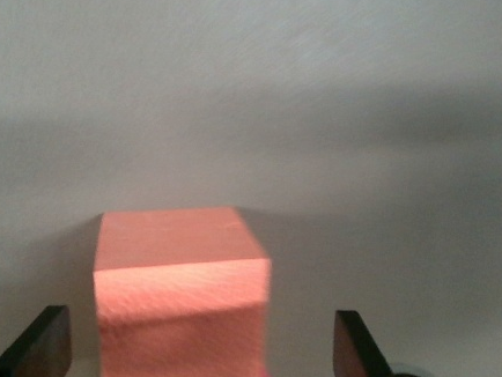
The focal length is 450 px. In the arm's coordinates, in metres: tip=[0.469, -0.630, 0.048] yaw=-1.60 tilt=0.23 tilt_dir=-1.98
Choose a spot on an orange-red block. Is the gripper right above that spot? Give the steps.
Orange-red block: at (183, 325)
Going straight down, the gripper lands at: (203, 332)
Error right in the picture ≈ -0.008 m
Error up in the picture ≈ 0.014 m
Picture right, in the arm's axes = (cos(yaw), sin(yaw)) = (cos(-1.60), sin(-1.60)) = (-0.029, -1.000)
Picture up, in the arm's axes = (-sin(yaw), cos(yaw)) = (1.000, -0.029)
Move = error right · picture right + error up · picture up = -0.008 · (-0.029, -1.000) + 0.014 · (1.000, -0.029) = (0.014, 0.008) m
Goal = tip + move = (0.469, -0.630) + (0.014, 0.008) = (0.483, -0.622) m
Length of the move = √(0.014² + 0.008²) = 0.016 m
Lined up (within 0.02 m)? 0.016 < 0.02, so yes
